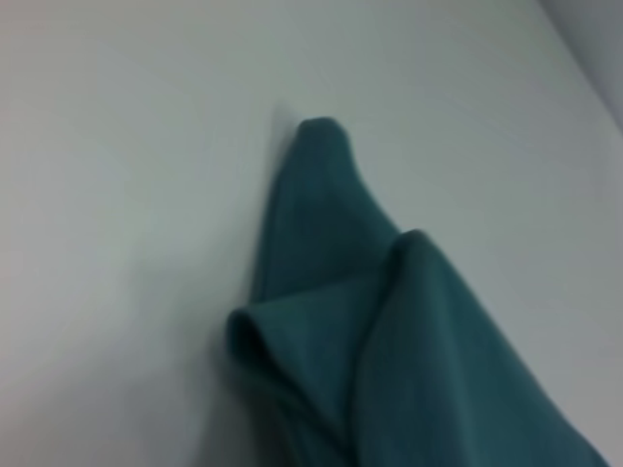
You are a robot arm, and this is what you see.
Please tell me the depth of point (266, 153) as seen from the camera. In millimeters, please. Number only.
300
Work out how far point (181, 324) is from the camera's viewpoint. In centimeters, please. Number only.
22.4
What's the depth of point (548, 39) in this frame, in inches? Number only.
33.5
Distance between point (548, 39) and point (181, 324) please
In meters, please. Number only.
0.719
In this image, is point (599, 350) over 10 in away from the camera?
Yes.
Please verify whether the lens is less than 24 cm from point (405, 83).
No.
